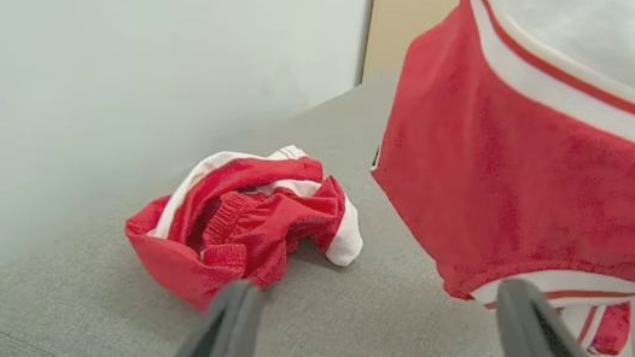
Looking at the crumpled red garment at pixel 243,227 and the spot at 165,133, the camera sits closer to the crumpled red garment at pixel 243,227.
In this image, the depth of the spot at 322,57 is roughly 152.7 centimeters.
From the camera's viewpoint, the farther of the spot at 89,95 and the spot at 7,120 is the spot at 89,95.
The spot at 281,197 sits 46.3 centimeters from the camera.
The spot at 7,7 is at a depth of 70.6 centimeters.
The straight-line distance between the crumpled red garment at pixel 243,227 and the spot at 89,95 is 48.4 centimeters.
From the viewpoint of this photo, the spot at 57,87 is 79.7 centimeters away.
